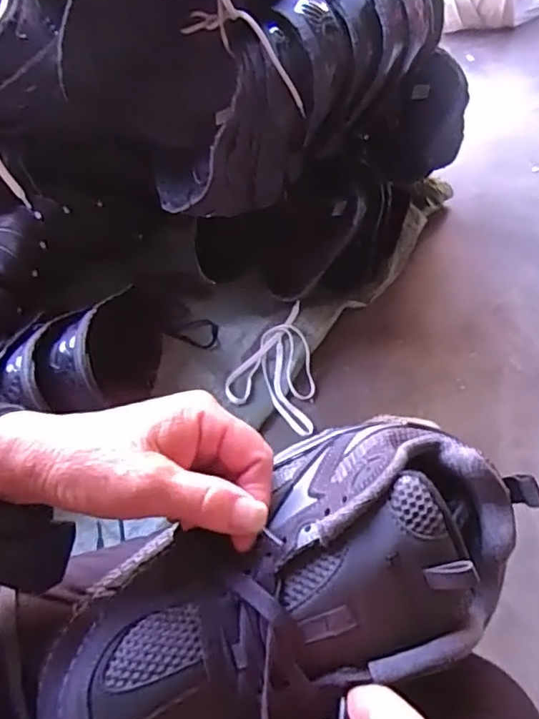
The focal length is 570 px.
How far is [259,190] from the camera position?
2.279 feet

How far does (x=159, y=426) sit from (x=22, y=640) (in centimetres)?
14.6

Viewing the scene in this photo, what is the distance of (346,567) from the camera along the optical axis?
0.911 feet

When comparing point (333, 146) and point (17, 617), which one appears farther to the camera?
point (333, 146)

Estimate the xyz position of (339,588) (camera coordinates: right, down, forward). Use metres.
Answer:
(0.034, 0.101, 0.278)

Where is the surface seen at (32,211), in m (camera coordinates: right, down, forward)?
(-0.326, -0.217, 0.825)

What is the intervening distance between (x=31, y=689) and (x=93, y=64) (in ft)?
2.129

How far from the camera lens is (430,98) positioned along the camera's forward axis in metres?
0.785

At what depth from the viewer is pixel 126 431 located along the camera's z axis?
0.302 meters

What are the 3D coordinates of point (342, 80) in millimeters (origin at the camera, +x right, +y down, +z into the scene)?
(89, -342, 645)

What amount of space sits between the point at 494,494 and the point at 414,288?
2.204 feet

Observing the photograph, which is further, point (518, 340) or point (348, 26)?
point (518, 340)

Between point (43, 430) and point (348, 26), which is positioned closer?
point (43, 430)

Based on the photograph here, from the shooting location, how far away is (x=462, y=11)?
4.171ft

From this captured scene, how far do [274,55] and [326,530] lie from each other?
21.76 inches

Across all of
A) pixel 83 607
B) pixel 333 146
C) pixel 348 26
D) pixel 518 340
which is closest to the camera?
pixel 83 607

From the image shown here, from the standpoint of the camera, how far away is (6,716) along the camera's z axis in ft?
1.120

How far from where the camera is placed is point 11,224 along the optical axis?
2.735 feet

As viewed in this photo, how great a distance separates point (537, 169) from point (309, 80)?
66.3cm

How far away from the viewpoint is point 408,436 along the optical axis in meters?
0.321

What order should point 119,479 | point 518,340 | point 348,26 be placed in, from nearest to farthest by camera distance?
1. point 119,479
2. point 348,26
3. point 518,340

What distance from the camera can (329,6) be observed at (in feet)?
2.066

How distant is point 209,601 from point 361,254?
659 mm
